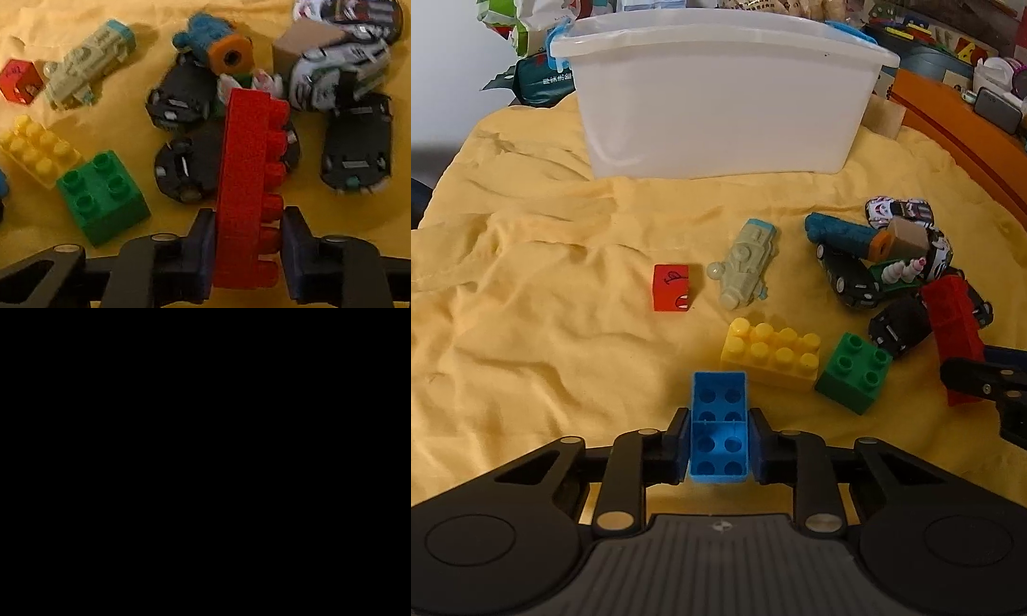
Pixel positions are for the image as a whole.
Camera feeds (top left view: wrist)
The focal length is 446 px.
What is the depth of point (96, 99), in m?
0.249
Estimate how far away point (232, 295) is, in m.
0.166
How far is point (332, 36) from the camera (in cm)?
22.8
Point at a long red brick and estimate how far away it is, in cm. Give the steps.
Pixel: (251, 180)
Endpoints: (243, 289), (259, 90)
Apparent size = √((259 − 243)² + (289 − 90)²) = 200 px
True size ≈ 6.4 cm
Depth = focal length × true size ÷ apparent size = 446 × 6.4 ÷ 200 = 14.3 cm
